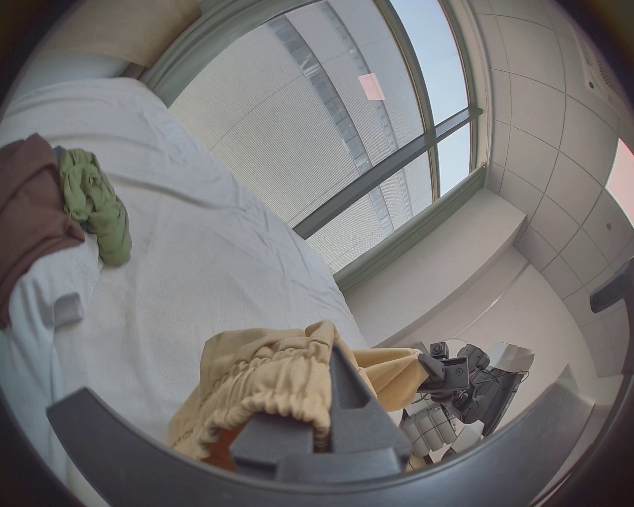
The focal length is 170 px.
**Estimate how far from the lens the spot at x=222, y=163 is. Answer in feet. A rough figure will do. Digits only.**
3

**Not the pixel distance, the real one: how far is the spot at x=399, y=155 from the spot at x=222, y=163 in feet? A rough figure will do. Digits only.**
5

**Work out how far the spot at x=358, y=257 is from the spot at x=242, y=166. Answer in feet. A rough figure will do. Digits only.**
5

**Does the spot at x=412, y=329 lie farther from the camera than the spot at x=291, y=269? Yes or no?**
yes

